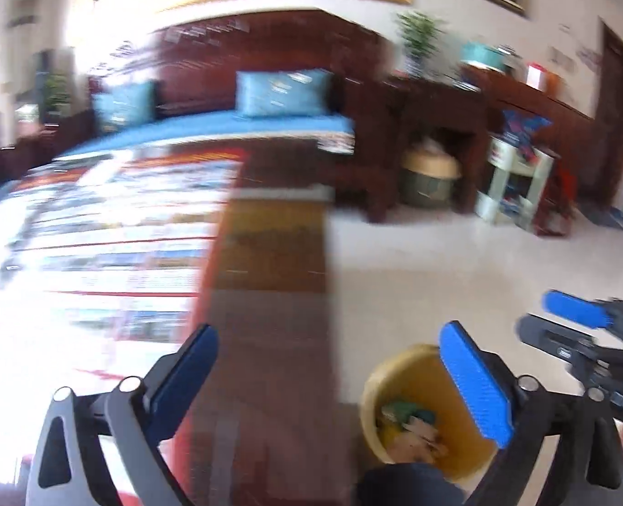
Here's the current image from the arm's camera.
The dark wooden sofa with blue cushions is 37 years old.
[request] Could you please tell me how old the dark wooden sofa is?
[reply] The dark wooden sofa is 37 years old.
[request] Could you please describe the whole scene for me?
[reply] A dark wooden sofa with blue cushions stands at the back of a bright room with a pale floor, next to a side table holding a green plant. In the foreground, a dark table with a red-edged printed covering is on the left, and a yellow bin with some items inside sits on the floor to its right. Black gripper parts with blue pads reach in from the bottom and right edges.
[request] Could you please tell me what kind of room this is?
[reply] A living room
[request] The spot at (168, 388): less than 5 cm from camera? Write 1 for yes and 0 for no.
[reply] 0
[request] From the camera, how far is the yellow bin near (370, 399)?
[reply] Looking through the camera, the yellow bin near (370, 399) is about 41.6 cm away.
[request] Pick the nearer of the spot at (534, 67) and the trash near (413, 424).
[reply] For the spot at (534, 67) versus the trash near (413, 424), closer to the camera is the trash near (413, 424).
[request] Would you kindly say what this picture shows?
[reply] Black gripper jaws with blue pads are held over a yellow bin beside a table in a living room.
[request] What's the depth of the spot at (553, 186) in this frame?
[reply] The spot at (553, 186) lies at roughly 133.6 cm from the camera.
